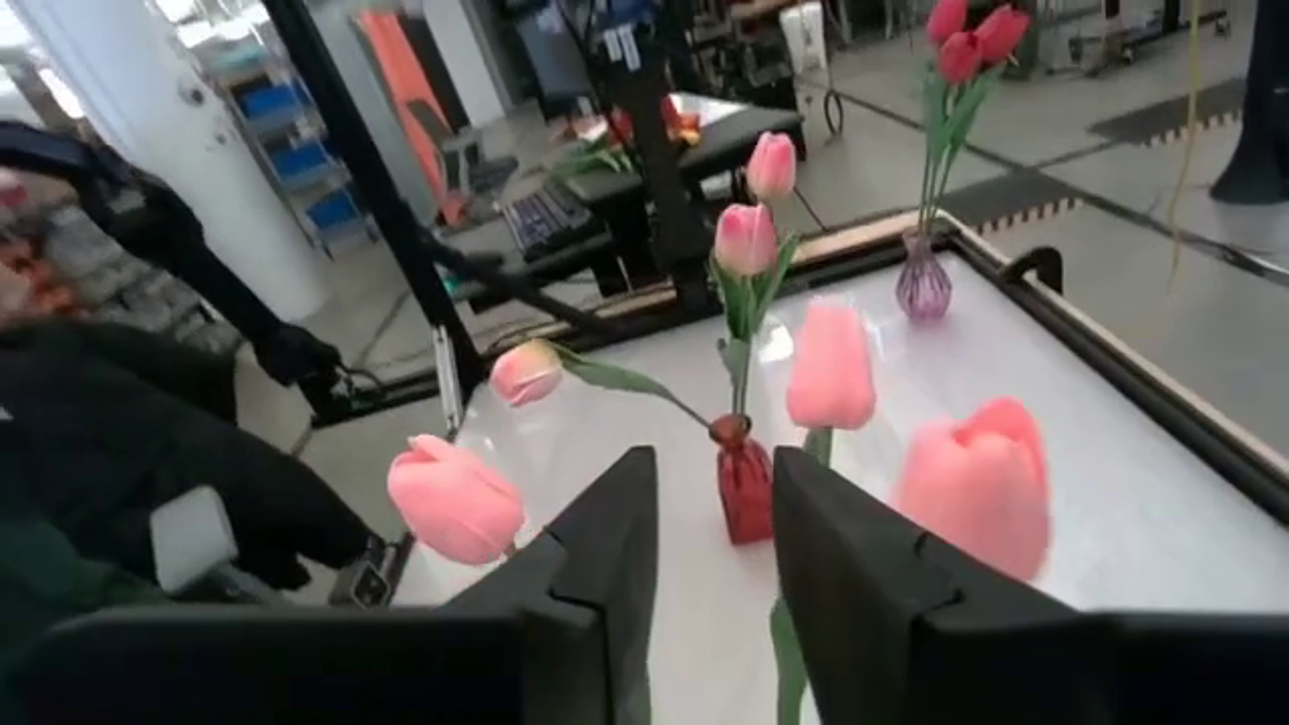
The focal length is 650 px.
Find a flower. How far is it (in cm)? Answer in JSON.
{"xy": [746, 250], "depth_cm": 36.7}
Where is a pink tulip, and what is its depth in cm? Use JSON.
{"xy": [458, 504], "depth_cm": 20.5}
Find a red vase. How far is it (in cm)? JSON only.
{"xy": [740, 460], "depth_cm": 55.0}
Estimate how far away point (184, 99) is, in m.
3.671
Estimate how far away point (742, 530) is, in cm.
56.8
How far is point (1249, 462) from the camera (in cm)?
48.1
